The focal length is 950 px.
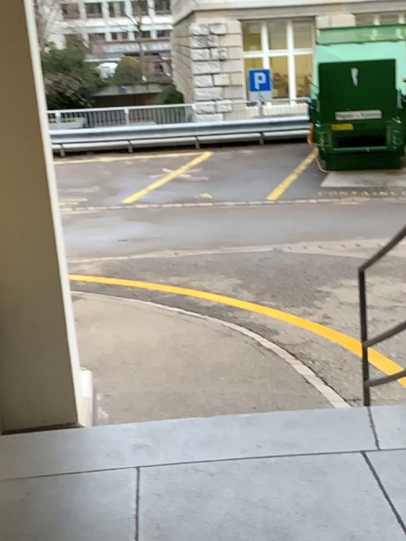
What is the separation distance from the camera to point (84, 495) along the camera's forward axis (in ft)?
9.96

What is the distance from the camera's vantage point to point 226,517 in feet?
9.21

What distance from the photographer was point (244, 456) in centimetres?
320

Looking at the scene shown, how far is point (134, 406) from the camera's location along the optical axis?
156 inches

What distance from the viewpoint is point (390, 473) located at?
3.00m

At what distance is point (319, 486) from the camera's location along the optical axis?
2955mm
